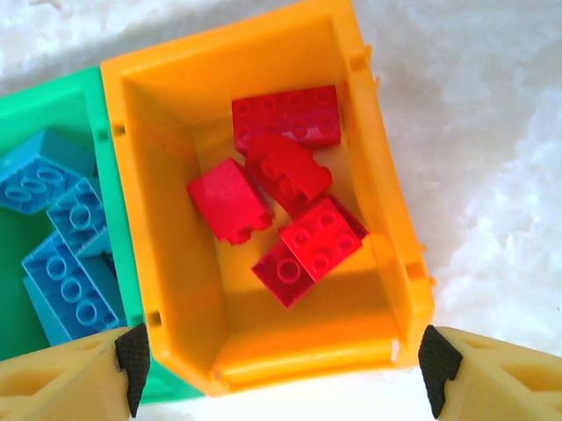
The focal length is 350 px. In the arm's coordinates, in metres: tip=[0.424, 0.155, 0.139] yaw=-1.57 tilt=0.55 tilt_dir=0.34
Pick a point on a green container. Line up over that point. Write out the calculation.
Green container: pixel (53, 96)
Spot straight below the gripper: (321, 283)
Gap right in the image ≈ -0.123 m
Gap up in the image ≈ 0.098 m
Image right, in the arm's axes = (cos(yaw), sin(yaw)) = (cos(-1.57), sin(-1.57)) = (0.001, -1.000)
Image up, in the arm's axes = (-sin(yaw), cos(yaw)) = (1.000, 0.001)
Move = gap right × image right + gap up × image up = -0.123 × (0.001, -1.000) + 0.098 × (1.000, 0.001) = (0.098, 0.123) m
New position = tip + move = (0.424, 0.155) + (0.098, 0.123) = (0.522, 0.278) m
Length of the move = √(0.098² + 0.123²) = 0.157 m
Lined up before moving (within 0.02 m)? 0.157 ≥ 0.02, so no
